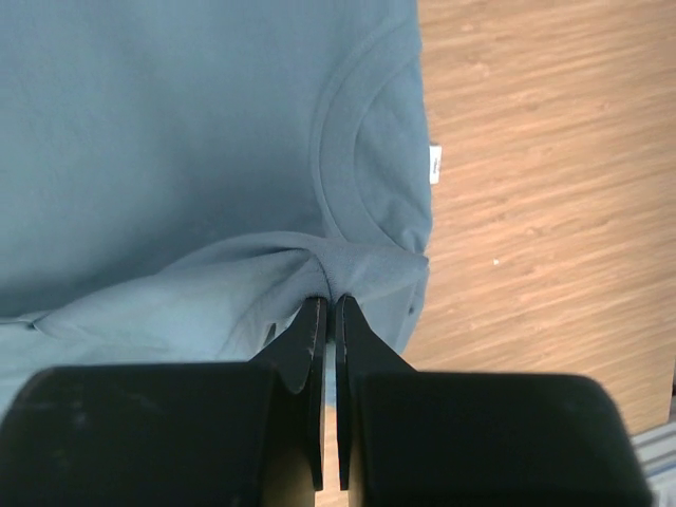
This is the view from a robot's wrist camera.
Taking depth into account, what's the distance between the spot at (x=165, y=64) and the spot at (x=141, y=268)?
Roughly 122 millimeters.

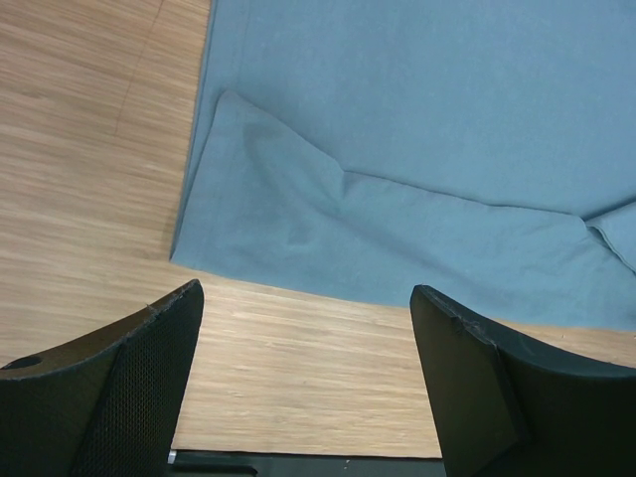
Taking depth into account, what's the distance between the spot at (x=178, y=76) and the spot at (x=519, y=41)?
Roughly 301 millimeters.

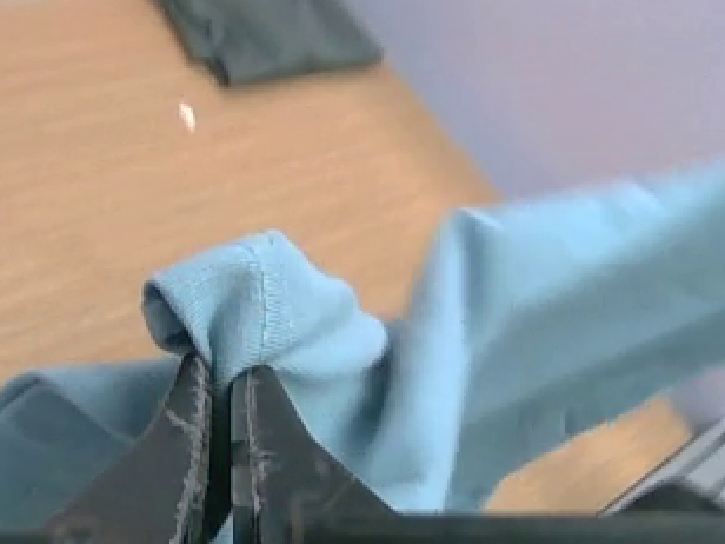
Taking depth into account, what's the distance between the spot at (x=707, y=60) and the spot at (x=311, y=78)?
Roughly 388 millimeters.

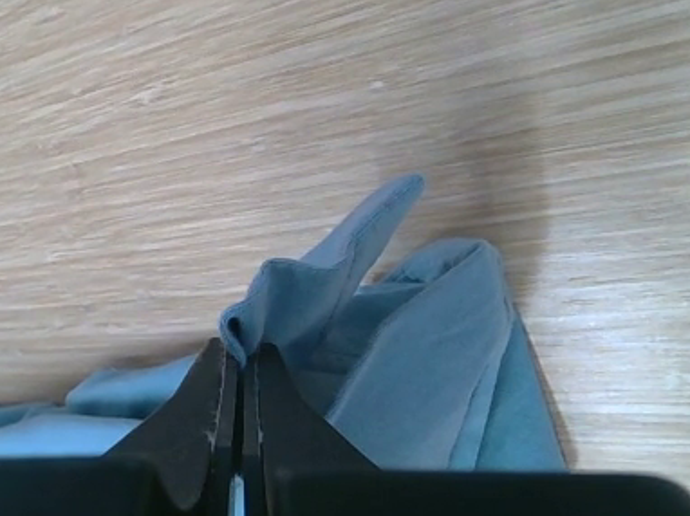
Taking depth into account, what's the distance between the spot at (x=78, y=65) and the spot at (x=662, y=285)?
Roughly 243 millimeters.

